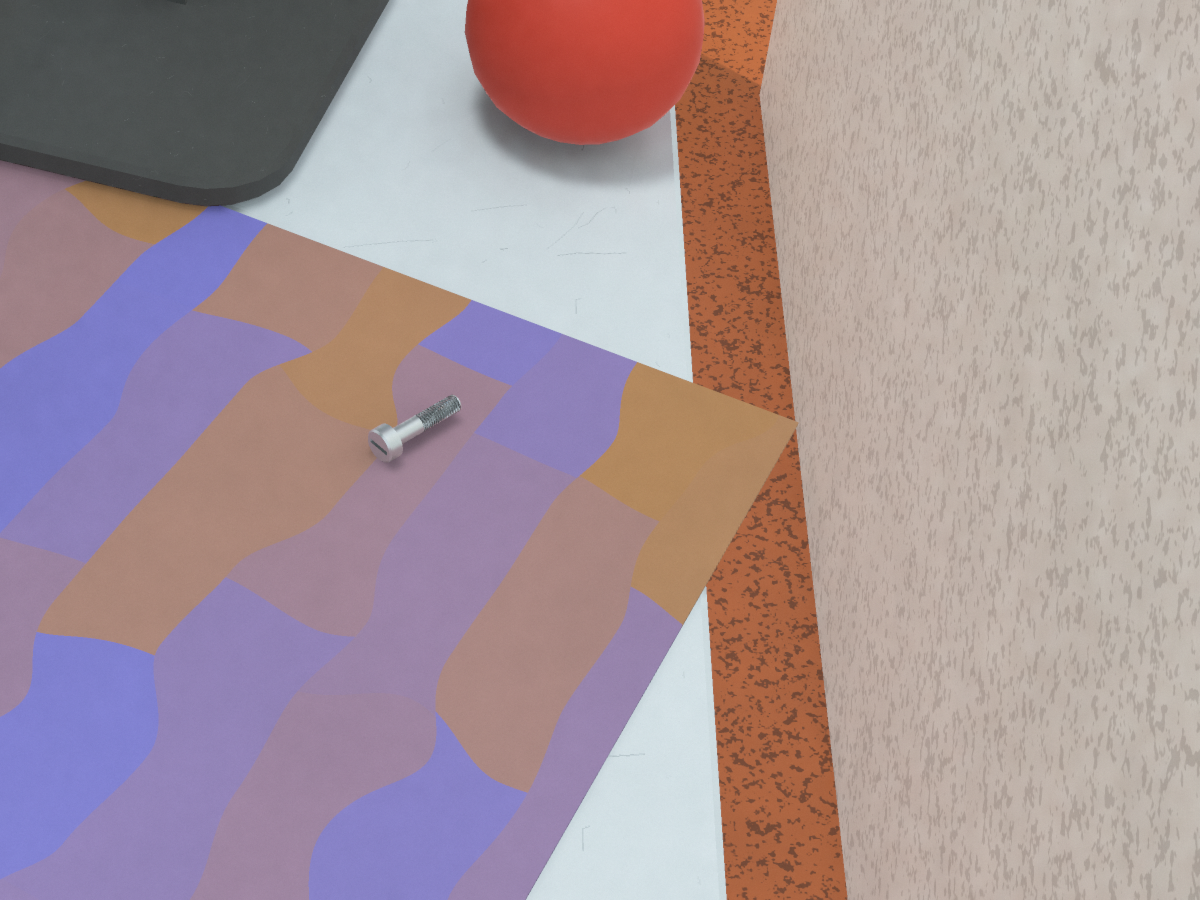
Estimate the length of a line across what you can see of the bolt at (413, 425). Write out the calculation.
Physical size: about 2.8 cm
Endpoints: (371, 450), (459, 400)
Size in the image = sqrt((459 - 371)^2 + (450 - 400)^2) = 101 px
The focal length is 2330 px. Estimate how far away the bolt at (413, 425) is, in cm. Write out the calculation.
Depth = focal length * physical size / size in the image = 2330 * 2.8 / 101 = 64.6 cm
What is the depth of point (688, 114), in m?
2.069
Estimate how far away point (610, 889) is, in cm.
51.7
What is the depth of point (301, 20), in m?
0.724
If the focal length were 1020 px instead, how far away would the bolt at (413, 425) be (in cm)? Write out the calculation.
Depth = focal length * physical size / size in the image = 1020 * 2.8 / 101 = 28.3 cm
